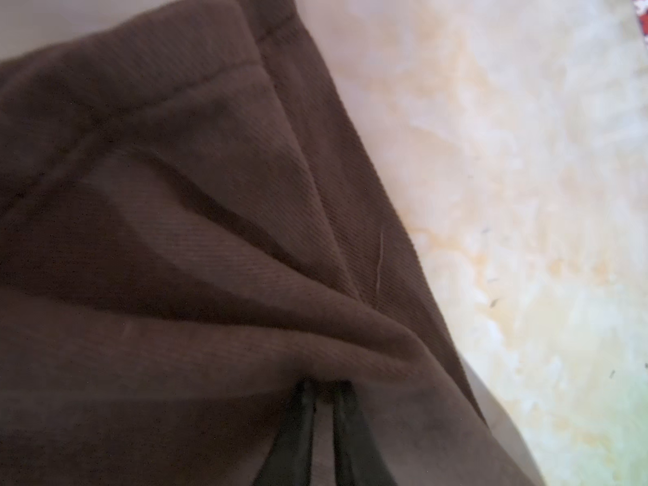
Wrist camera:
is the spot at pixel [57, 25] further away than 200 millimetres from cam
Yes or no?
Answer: no
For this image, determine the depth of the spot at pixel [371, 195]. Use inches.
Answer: around 3.9 inches
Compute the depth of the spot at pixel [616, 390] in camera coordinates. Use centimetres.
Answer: around 18.6 centimetres
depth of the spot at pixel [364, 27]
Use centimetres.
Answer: around 10.4 centimetres
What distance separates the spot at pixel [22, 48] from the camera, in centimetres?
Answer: around 6.6 centimetres
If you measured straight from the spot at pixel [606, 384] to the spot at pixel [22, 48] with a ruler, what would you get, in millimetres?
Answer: around 313 millimetres
